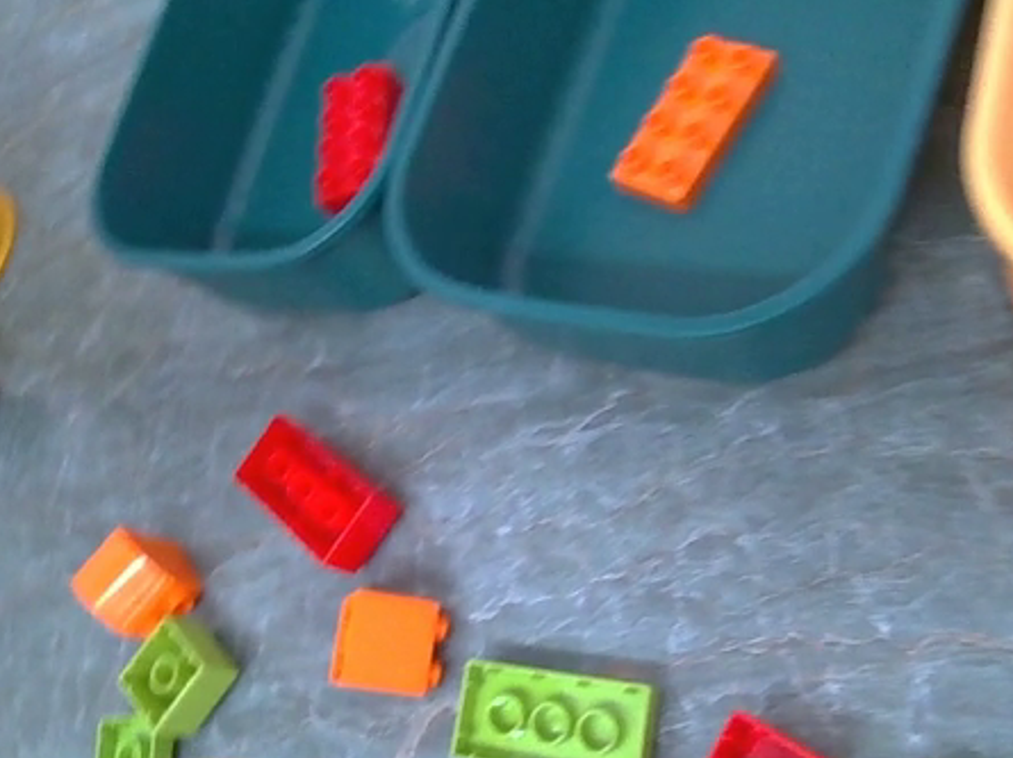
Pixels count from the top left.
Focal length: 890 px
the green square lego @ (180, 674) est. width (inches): 1.5
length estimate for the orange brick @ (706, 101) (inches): 2.5
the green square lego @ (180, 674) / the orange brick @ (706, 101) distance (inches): 11.3
